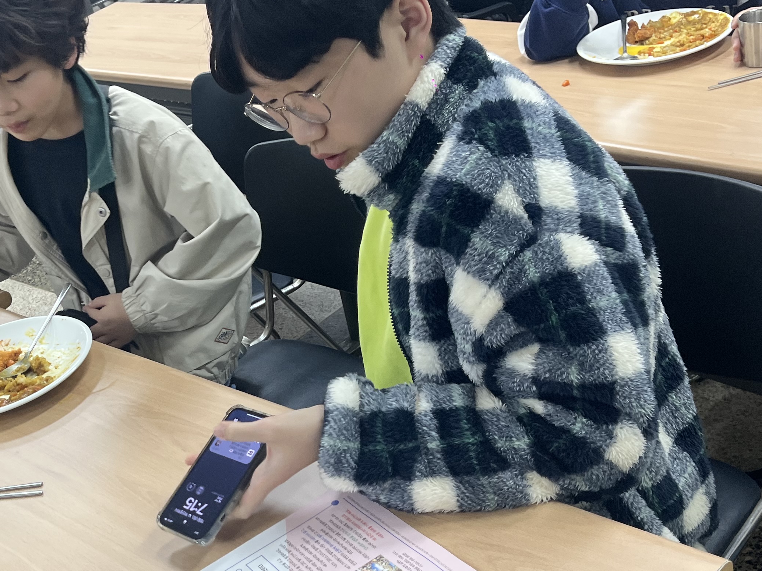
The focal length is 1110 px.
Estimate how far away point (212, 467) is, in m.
1.12
